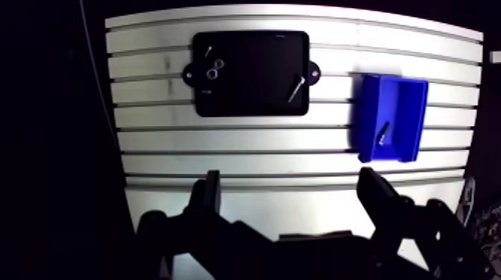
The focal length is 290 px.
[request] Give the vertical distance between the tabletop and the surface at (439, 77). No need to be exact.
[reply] approx. 0 inches
